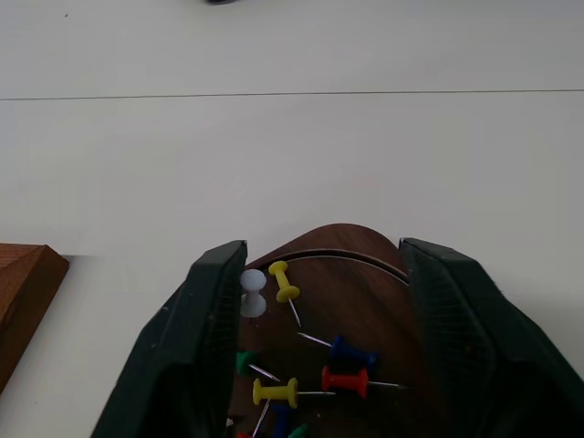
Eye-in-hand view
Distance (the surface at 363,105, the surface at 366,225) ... 8.0 centimetres.
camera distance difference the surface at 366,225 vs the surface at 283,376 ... 3.6 centimetres.
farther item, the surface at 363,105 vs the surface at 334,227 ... The surface at 363,105.
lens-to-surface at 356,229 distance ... 14.1 centimetres.
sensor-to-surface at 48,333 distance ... 13.9 centimetres.
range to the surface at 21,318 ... 13.6 centimetres.
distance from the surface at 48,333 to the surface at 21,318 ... 1.1 centimetres.
